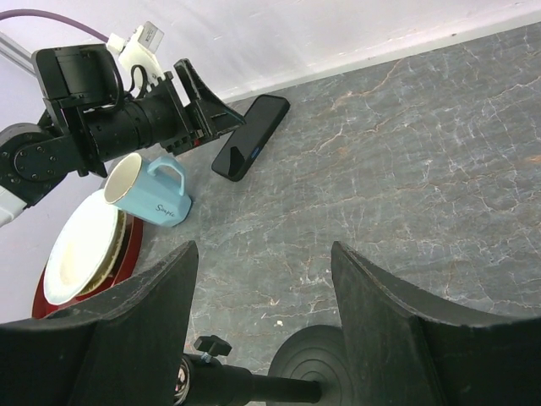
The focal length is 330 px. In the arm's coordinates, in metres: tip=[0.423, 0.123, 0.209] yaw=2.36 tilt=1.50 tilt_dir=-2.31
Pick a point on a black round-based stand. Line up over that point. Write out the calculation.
Black round-based stand: at (313, 355)
Where the gripper would land: (390, 337)
Gap right in the picture ≈ -0.067 m
Gap up in the picture ≈ -0.009 m
Picture right, in the arm's axes = (cos(yaw), sin(yaw)) = (cos(2.36), sin(2.36)) = (-0.710, 0.704)
Picture up, in the arm's axes = (-sin(yaw), cos(yaw)) = (-0.704, -0.710)
Move = gap right × picture right + gap up × picture up = -0.067 × (-0.710, 0.704) + (-0.009) × (-0.704, -0.710) = (0.054, -0.041) m
Target = tip + move = (0.423, 0.123) + (0.054, -0.041) = (0.477, 0.082) m
Length of the move = √(0.054² + (-0.041)²) = 0.068 m
Lined up already (within 0.02 m)? 0.068 ≥ 0.02, so no
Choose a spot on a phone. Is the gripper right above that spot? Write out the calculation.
Phone: at (267, 110)
Where the gripper would land: (390, 337)
Gap right in the picture ≈ -0.108 m
Gap up in the picture ≈ 0.350 m
Picture right, in the arm's axes = (cos(yaw), sin(yaw)) = (cos(2.36), sin(2.36)) = (-0.710, 0.704)
Picture up, in the arm's axes = (-sin(yaw), cos(yaw)) = (-0.704, -0.710)
Move = gap right × picture right + gap up × picture up = -0.108 × (-0.710, 0.704) + 0.350 × (-0.704, -0.710) = (-0.170, -0.325) m
Target = tip + move = (0.423, 0.123) + (-0.170, -0.325) = (0.253, -0.202) m
Length of the move = √((-0.170)² + (-0.325)²) = 0.367 m
Lined up (within 0.02 m)? 0.367 ≥ 0.02, so no
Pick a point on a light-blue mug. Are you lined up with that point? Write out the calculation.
Light-blue mug: at (138, 188)
Where the gripper would land: (390, 337)
Gap right in the picture ≈ -0.263 m
Gap up in the picture ≈ 0.208 m
Picture right, in the arm's axes = (cos(yaw), sin(yaw)) = (cos(2.36), sin(2.36)) = (-0.710, 0.704)
Picture up, in the arm's axes = (-sin(yaw), cos(yaw)) = (-0.704, -0.710)
Move = gap right × picture right + gap up × picture up = -0.263 × (-0.710, 0.704) + 0.208 × (-0.704, -0.710) = (0.040, -0.333) m
Target = tip + move = (0.423, 0.123) + (0.040, -0.333) = (0.463, -0.210) m
Length of the move = √(0.040² + (-0.333)²) = 0.335 m
Lined up (within 0.02 m)? 0.335 ≥ 0.02, so no
